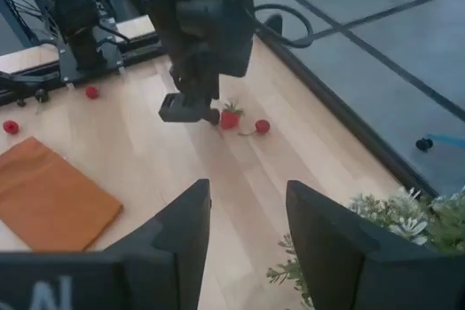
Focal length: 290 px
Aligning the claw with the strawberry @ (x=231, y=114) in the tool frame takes 0.1cm to the left and 5.9cm down.
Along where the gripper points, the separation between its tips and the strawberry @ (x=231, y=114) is 37.4cm.
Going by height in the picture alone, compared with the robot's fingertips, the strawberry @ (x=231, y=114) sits higher.
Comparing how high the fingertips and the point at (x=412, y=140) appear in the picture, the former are lower.
